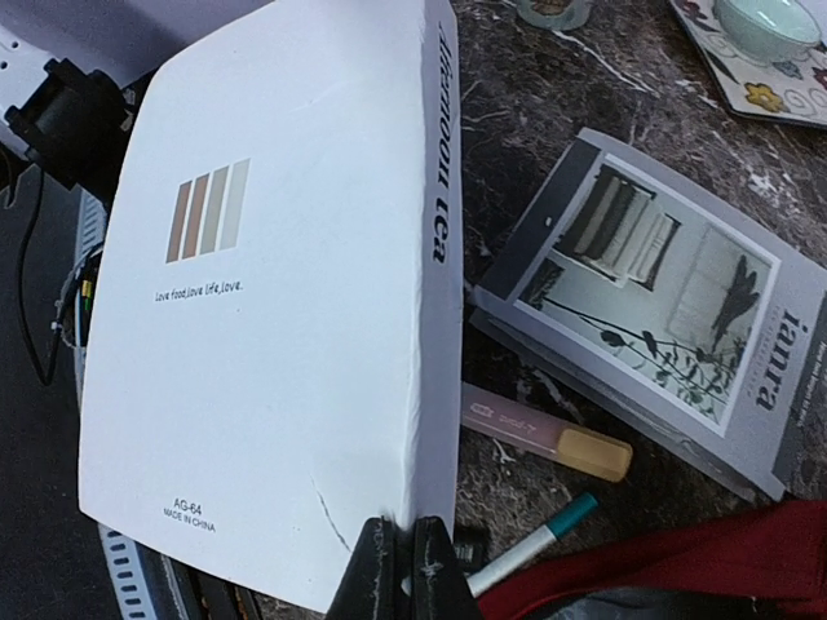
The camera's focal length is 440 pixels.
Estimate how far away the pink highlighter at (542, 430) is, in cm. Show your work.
True span ≈ 2.3 cm
Opposite edges: (534, 454), (549, 415)
Span in pixels = √((549 - 534)² + (454 - 415)²) = 42 px
Depth = focal length · true span / span in pixels = 440 · 2.3 / 42 = 24.1 cm
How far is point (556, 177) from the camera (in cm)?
25.9
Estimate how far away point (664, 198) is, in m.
0.242
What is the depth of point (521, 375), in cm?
25.4
